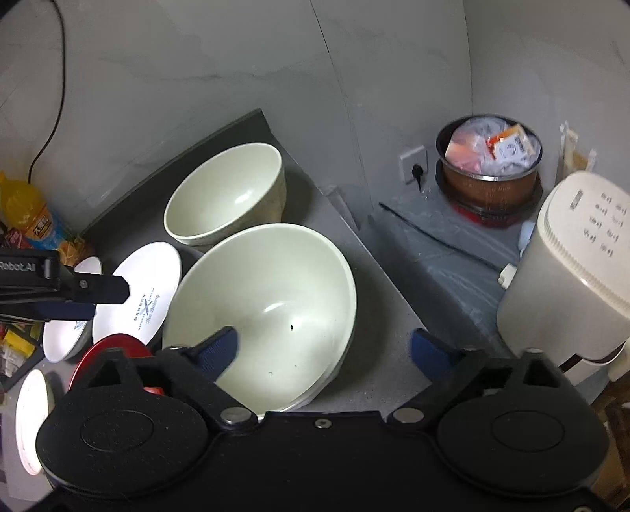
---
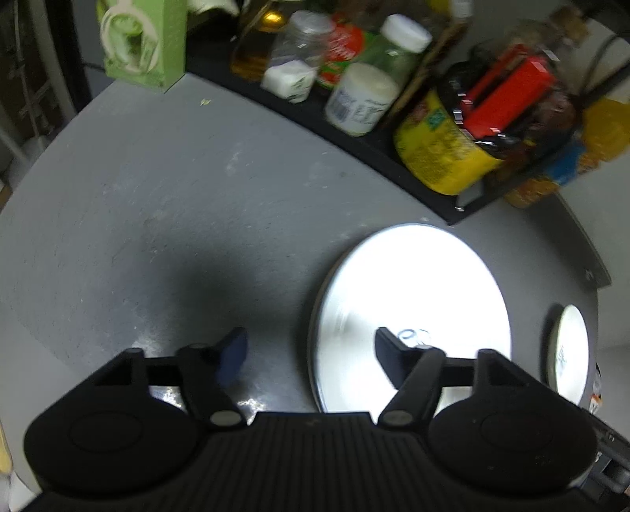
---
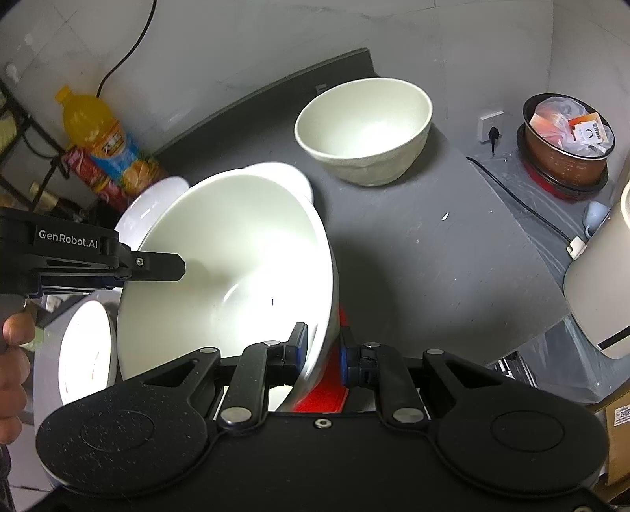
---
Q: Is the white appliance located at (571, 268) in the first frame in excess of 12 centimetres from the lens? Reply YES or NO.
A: YES
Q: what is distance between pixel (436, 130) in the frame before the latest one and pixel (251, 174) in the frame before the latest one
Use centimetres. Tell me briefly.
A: Around 16.8 centimetres, point to point.
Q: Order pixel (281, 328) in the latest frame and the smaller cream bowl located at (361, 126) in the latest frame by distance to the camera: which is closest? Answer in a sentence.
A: Pixel (281, 328) in the latest frame is nearer the lens.
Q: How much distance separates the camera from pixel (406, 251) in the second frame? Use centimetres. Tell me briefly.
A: Around 24.4 centimetres.
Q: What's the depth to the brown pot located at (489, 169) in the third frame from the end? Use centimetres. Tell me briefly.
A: Somewhere near 45.9 centimetres.
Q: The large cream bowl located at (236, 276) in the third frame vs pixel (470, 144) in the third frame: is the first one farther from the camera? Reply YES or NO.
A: NO
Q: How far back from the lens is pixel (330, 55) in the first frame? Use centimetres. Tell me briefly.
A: About 45.8 centimetres from the camera.
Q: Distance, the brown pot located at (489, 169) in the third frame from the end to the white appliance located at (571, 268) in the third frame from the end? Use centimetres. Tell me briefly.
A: Just about 31.0 centimetres.
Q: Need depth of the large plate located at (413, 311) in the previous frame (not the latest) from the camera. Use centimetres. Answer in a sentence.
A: It's 24.7 centimetres away.
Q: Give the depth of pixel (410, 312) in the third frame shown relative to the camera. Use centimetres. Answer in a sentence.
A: It's about 24.4 centimetres away.
